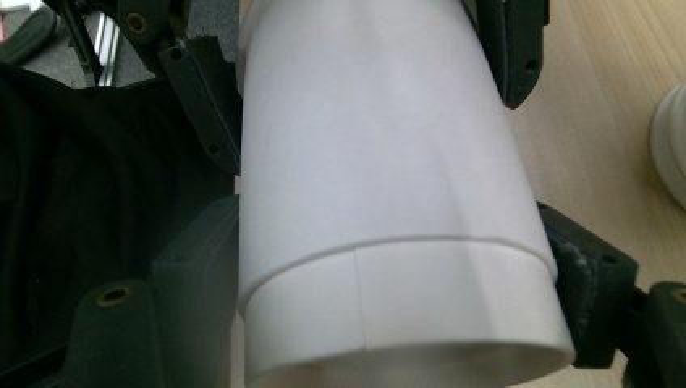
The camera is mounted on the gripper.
Q: what is distance of the point at (38, 165) to the camera
In cm, please. Tell me briefly.
A: Somewhere near 22.4 centimeters.
Q: I'm trying to tell which is farther from the camera, the point at (97, 97) or the point at (607, 198). Answer in a sentence.
A: The point at (97, 97) is further away.
Q: What is the distance between the camera and the point at (138, 107) in cm? Tell me briefly.
A: Estimated at 27.5 centimeters.
